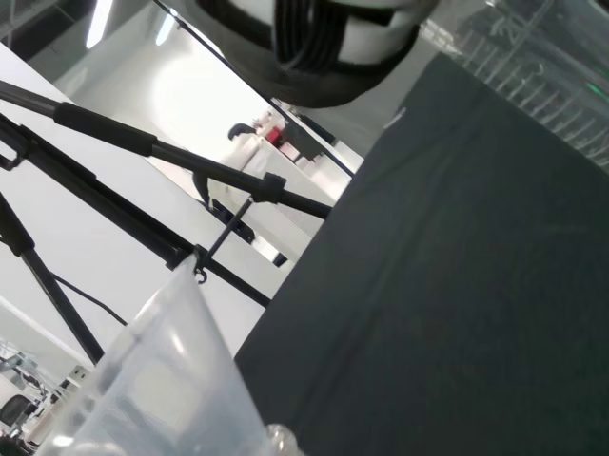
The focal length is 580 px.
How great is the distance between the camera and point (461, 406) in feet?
0.818

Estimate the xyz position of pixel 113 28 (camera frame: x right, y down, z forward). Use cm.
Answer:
(-237.8, -248.4, 721.7)

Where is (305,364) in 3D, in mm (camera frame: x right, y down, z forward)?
(-1, 101, 432)

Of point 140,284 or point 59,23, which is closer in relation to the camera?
point 140,284

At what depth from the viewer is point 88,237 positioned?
2.146 m

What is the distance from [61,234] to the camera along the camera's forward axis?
208.5cm

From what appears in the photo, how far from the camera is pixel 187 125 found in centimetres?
750.4

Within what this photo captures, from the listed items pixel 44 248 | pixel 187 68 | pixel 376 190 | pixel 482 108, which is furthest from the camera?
pixel 187 68

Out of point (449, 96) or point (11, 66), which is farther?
point (11, 66)

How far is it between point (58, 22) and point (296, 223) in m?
5.089

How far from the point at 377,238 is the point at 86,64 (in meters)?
7.351

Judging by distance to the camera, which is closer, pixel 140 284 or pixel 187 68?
pixel 140 284

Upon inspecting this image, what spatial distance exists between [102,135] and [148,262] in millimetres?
1564

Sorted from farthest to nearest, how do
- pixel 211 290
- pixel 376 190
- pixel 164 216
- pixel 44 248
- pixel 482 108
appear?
pixel 164 216 > pixel 211 290 > pixel 44 248 > pixel 376 190 > pixel 482 108

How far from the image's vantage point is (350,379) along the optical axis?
35.3 cm

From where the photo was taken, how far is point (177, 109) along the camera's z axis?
7.485 m

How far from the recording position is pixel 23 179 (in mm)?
2108

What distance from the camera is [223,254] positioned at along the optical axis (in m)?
2.700

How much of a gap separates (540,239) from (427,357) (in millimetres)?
81

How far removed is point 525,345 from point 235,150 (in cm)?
258.7

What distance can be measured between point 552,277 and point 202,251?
0.746 metres

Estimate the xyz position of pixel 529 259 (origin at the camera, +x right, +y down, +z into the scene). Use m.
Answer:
(0.108, 0.015, 0.285)

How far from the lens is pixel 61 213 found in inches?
83.94
